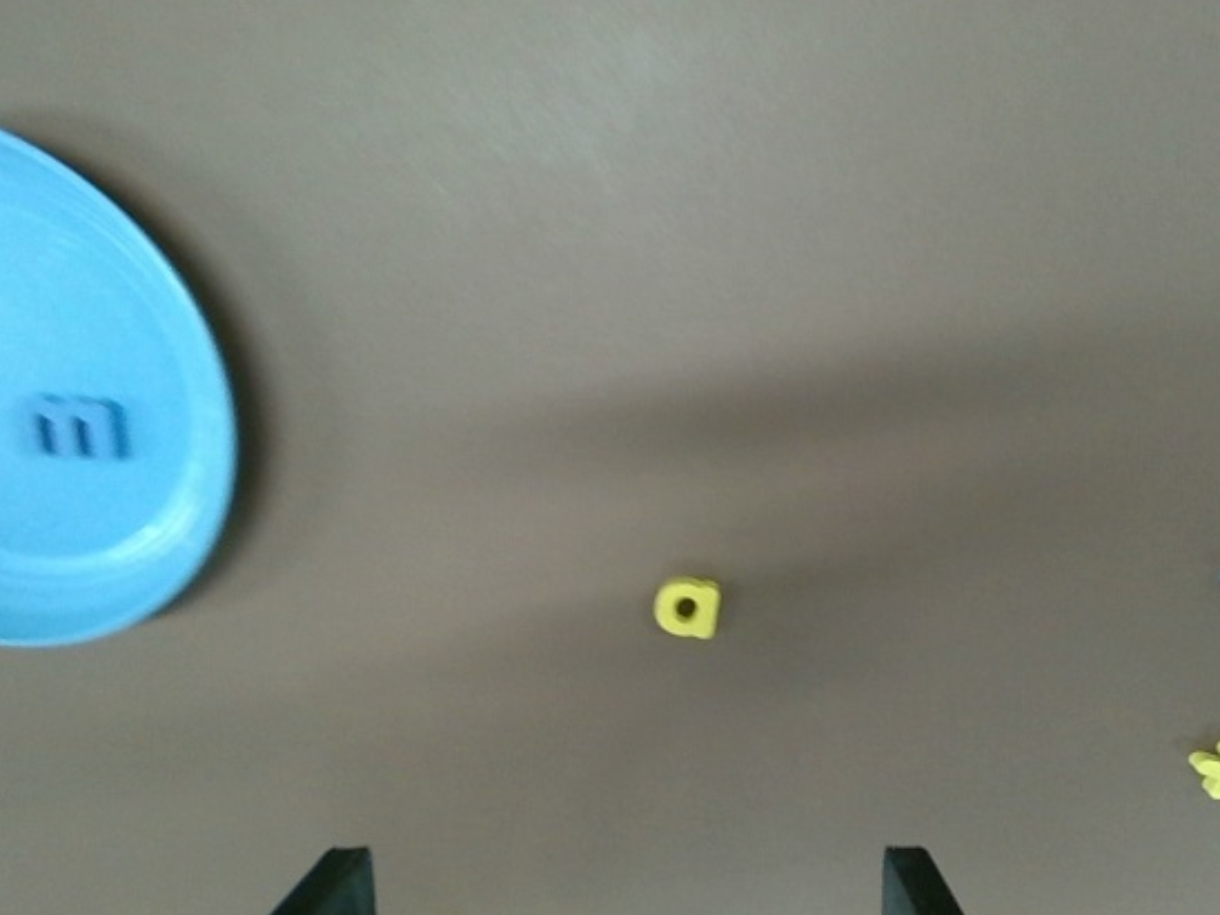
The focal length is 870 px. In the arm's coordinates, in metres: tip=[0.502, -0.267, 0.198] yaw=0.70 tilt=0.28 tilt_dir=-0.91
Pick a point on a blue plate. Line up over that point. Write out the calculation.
Blue plate: pixel (103, 446)
Where the gripper would land: (664, 515)
Error right in the image ≈ -0.217 m
Error up in the image ≈ 0.037 m
Image right, in the arm's axes = (cos(yaw), sin(yaw)) = (cos(0.70), sin(0.70)) = (0.765, 0.644)
Image up, in the arm's axes = (-sin(yaw), cos(yaw)) = (-0.644, 0.765)
Move = error right × image right + error up × image up = -0.217 × (0.765, 0.644) + 0.037 × (-0.644, 0.765) = (-0.190, -0.111) m
Target = tip + move = (0.502, -0.267) + (-0.190, -0.111) = (0.312, -0.378) m
Length of the move = √((-0.190)² + (-0.111)²) = 0.220 m
Lined up already (within 0.02 m)? 0.220 ≥ 0.02, so no
